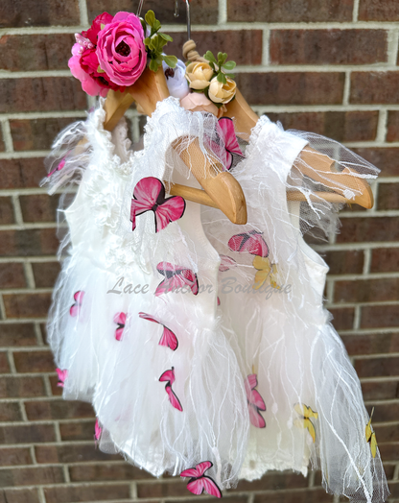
how big is the red brick near (328, 46) lengthwise
I need it in m. A rough figure will do.

0.18 m

how big is the pink ranunculus flower near (122, 49) lengthwise
I need it in m. A rough figure will do.

0.08 m

how big is the green foliage sprig near (156, 43) lengthwise
I need it in m. A rough figure will do.

0.06 m

